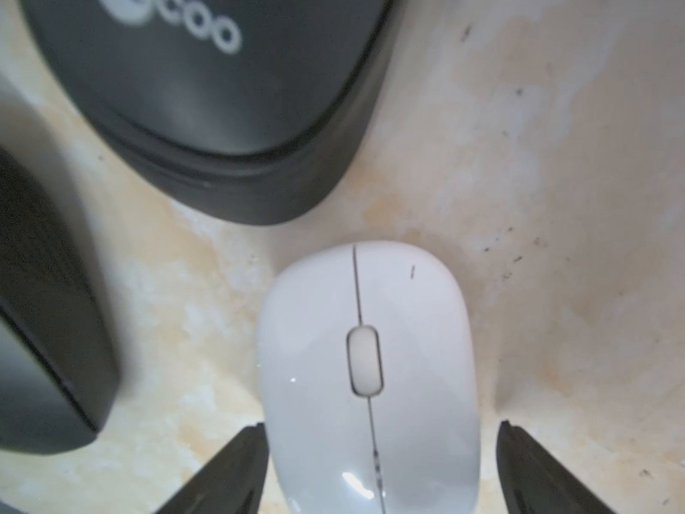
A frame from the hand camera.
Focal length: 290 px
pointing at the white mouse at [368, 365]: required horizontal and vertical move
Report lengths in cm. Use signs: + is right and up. [-0.1, 3.7]
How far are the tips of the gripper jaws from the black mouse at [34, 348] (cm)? 9.5
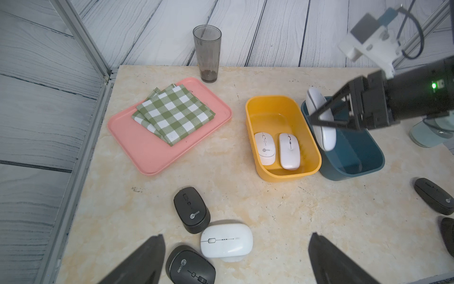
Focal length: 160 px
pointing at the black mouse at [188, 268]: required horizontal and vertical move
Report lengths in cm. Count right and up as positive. [-7.9, -22.2]
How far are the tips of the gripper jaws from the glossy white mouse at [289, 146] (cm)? 37.3
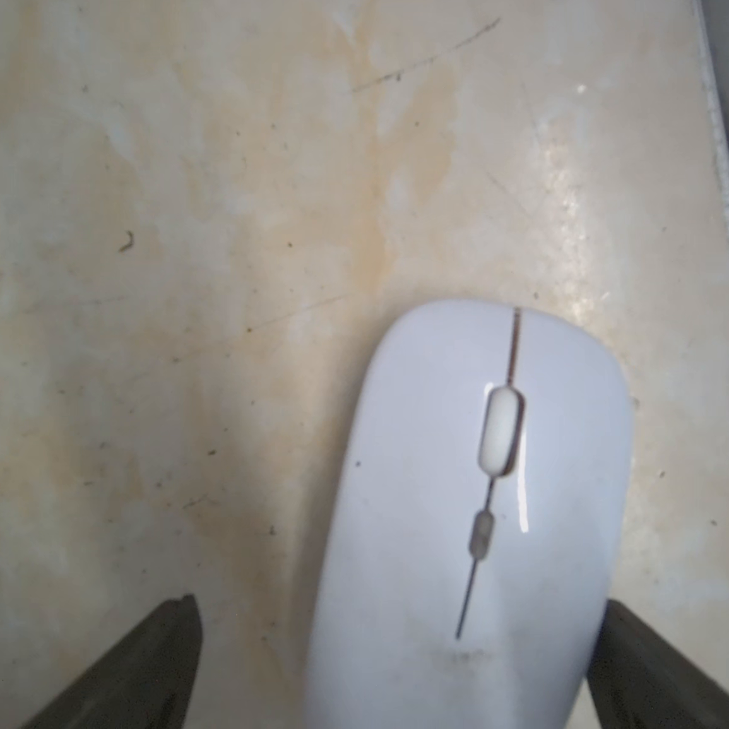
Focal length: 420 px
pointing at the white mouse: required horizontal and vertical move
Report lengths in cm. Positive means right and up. [2.1, 5.2]
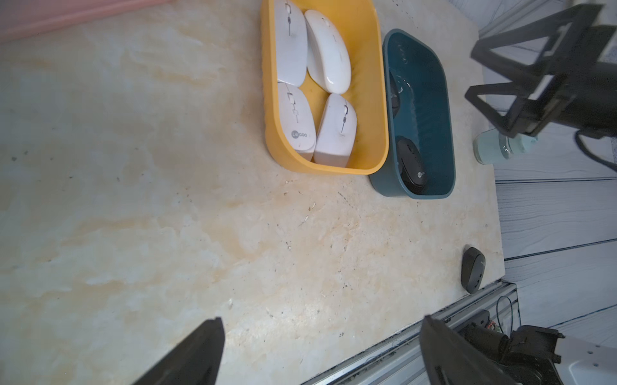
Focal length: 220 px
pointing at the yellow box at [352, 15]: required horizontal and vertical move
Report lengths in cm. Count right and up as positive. [5.2, 17.0]
